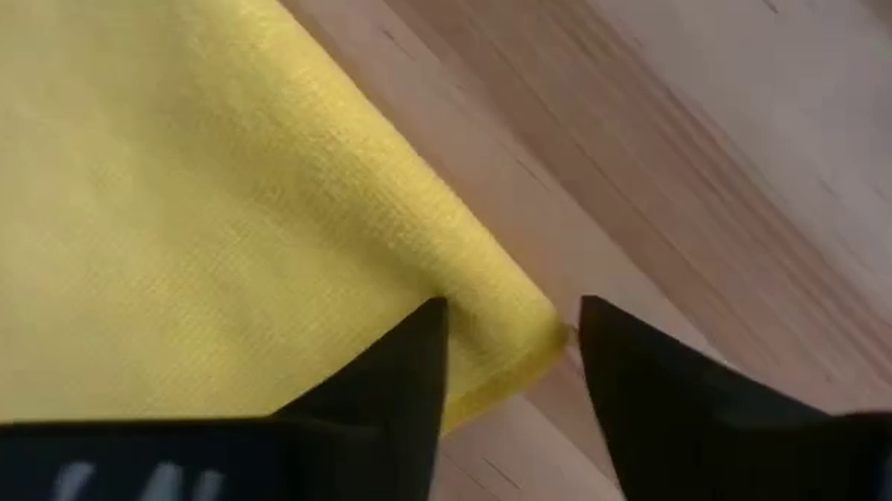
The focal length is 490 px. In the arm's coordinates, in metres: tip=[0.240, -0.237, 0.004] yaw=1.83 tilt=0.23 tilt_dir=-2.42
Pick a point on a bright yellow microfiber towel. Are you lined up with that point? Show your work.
Bright yellow microfiber towel: at (229, 226)
Where the gripper would land: (520, 309)
Gap right in the image: about -0.073 m
Gap up in the image: about 0.018 m
Image right, in the arm's axes = (cos(yaw), sin(yaw)) = (cos(1.83), sin(1.83)) = (-0.256, 0.967)
Image up, in the arm's axes = (-sin(yaw), cos(yaw)) = (-0.967, -0.256)
Move = gap right * image right + gap up * image up = -0.073 * (-0.256, 0.967) + 0.018 * (-0.967, -0.256) = (0.001, -0.075) m
New position = tip + move = (0.240, -0.237) + (0.001, -0.075) = (0.241, -0.312) m
Distance to move = sqrt(0.001^2 + (-0.075)^2) = 0.075 m
Lined up (within 0.02 m)? 0.075 >= 0.02, so no
